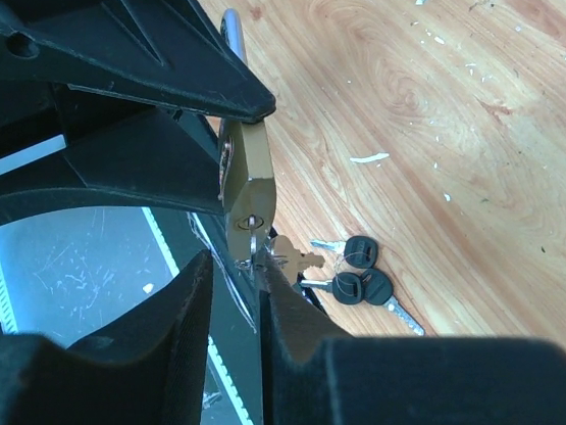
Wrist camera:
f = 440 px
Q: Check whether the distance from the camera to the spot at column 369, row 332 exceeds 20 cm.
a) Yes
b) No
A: a) Yes
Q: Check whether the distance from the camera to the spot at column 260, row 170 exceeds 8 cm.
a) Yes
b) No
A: a) Yes
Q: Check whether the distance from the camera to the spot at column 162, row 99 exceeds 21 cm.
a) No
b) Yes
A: a) No
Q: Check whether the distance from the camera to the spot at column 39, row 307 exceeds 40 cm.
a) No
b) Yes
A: b) Yes
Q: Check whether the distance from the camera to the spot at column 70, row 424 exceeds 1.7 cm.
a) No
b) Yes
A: b) Yes
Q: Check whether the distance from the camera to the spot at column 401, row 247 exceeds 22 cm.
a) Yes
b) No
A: a) Yes
